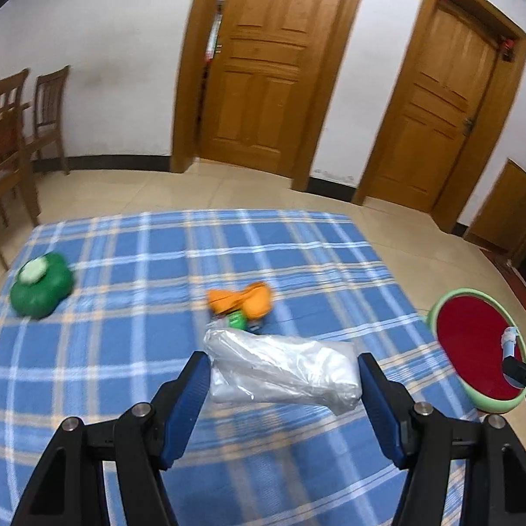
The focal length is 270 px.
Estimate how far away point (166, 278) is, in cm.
28.5
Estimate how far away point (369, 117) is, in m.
1.400
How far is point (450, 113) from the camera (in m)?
1.474
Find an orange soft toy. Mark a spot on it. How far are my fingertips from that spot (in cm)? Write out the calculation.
Where the fingertips would meet: pixel (285, 356), depth ≈ 13.1 cm
Orange soft toy: pixel (254, 300), depth ≈ 24.7 cm
Ahead = object depth - fingertip depth = 24.7 - 13.1 = 11.6 cm
Right of the fingertips ≈ -2.9 cm
Down from the fingertips ≈ -2.2 cm
Straight-line distance = √(ahead² + right² + down²) = √(11.6² + (-2.9)² + (-2.2)²) = 12.2 cm
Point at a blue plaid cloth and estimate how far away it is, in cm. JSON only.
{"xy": [268, 482], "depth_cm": 16.5}
